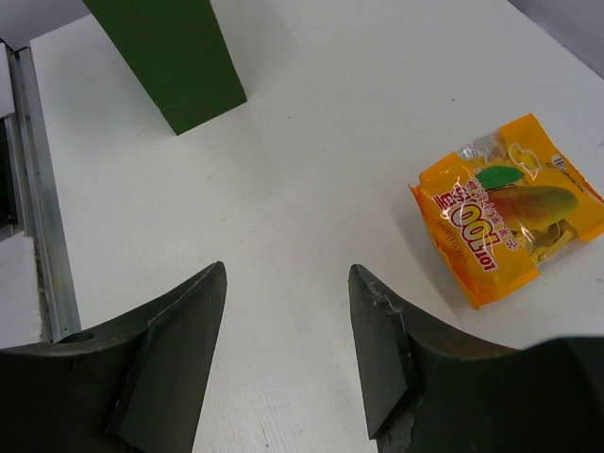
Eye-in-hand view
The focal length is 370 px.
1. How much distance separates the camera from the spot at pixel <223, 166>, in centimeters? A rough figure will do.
49 cm
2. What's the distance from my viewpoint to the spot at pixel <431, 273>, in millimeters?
390 mm
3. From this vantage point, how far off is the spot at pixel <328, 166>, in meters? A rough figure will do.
0.46 m
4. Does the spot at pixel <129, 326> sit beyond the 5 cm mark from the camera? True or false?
true
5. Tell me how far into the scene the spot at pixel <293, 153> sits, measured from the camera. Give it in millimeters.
478 mm
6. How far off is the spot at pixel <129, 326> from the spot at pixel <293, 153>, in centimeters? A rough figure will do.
41 cm
